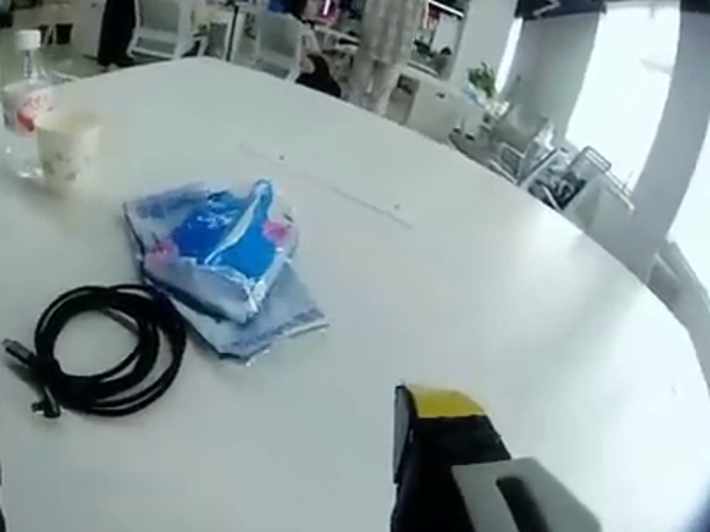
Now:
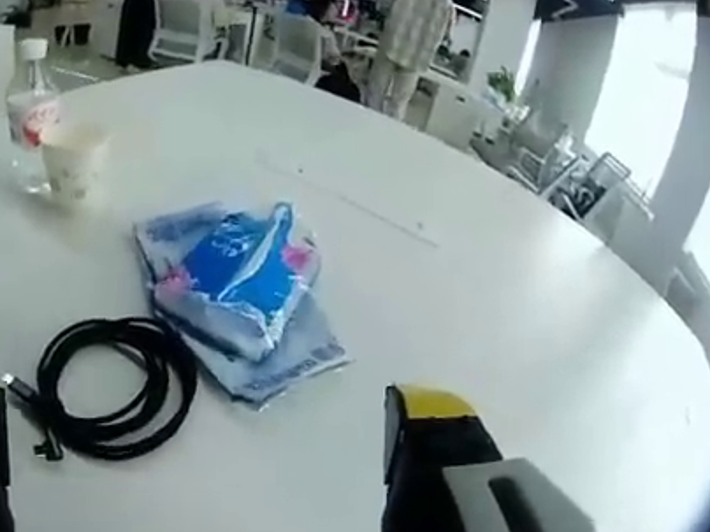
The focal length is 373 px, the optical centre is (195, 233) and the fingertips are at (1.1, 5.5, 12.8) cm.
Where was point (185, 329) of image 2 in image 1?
[173, 294]
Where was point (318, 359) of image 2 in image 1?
[300, 321]
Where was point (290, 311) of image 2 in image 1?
[272, 279]
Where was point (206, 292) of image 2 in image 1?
[193, 256]
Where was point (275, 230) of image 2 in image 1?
[255, 205]
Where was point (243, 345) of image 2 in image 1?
[229, 308]
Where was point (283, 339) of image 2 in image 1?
[266, 304]
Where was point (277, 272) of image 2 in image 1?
[258, 244]
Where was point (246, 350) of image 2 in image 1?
[232, 313]
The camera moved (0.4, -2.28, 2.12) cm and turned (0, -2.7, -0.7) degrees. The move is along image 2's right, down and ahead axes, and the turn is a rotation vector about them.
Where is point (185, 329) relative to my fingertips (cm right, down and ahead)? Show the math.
Match in image 1: (173, 294)
Lens distortion: small
Corrected for the turn = (173, 294) rotated by (0, 2.7, 0.7) degrees = (190, 294)
Disparity in y = 294 - 329 = -35 px
Pixels from centre = 294 - 233 = 61 px
Depth = (focal length · move down - pixels from centre · move ahead) / disparity = (373 · (-2.28) - 61 · 2.12) / (-35) = (-850.44 - 129.32) / (-35) = -979.76 / (-35) = 28.0 cm
Right of the camera ≈ -0.8 cm
Down from the camera ≈ 7.4 cm
Offset = (right, down, depth) - fingertips = (-0.8, 7.4, 28.0) - (1.1, 5.5, 12.8) = (-1.9, 1.9, 15.2) cm
Between the fingers? no
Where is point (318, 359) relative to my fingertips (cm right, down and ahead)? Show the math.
Match in image 1: (300, 321)
Lens distortion: too large to triangulate
Depth ≈ 25.9 cm
Right of the camera ≈ 9.3 cm
Down from the camera ≈ 9.5 cm
Offset = (right, down, depth) - fingertips = (9.3, 9.5, 25.9) - (1.1, 5.5, 12.8) = (8.2, 4.0, 13.1) cm
Between the fingers? no
